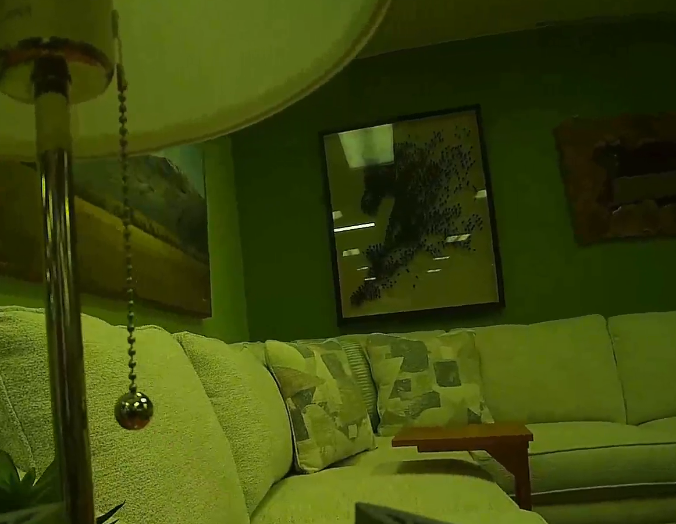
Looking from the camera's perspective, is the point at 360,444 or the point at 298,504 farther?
the point at 360,444

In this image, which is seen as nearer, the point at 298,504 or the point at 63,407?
the point at 63,407

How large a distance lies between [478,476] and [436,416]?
0.639 m

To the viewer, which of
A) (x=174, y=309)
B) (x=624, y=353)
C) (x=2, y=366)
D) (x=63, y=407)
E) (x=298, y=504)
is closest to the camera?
(x=63, y=407)

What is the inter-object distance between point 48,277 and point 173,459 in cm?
73.4

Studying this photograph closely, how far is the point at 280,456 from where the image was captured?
154.7 centimetres

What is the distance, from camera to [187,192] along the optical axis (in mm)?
2163

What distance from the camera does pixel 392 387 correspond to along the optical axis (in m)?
2.255

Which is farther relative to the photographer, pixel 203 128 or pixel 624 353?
pixel 624 353

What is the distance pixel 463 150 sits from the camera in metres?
2.944

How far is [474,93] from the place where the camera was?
2.987 m

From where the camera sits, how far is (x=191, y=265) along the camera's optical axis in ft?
6.842

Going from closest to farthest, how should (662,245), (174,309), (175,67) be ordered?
1. (175,67)
2. (174,309)
3. (662,245)

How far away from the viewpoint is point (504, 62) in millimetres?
3002

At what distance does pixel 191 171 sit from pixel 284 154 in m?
0.887

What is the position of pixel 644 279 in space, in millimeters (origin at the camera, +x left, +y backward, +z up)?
(-1418, -2741, -61)

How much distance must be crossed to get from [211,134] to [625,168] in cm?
292.6

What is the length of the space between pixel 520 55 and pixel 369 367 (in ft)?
5.806

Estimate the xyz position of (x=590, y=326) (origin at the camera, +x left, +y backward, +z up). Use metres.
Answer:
(-1.072, -2.507, -0.257)

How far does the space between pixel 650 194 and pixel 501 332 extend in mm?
1028

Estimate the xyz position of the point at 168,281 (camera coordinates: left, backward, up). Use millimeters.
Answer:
(541, -1816, -47)

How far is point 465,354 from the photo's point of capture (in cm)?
234.5

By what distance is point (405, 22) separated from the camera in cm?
286.8
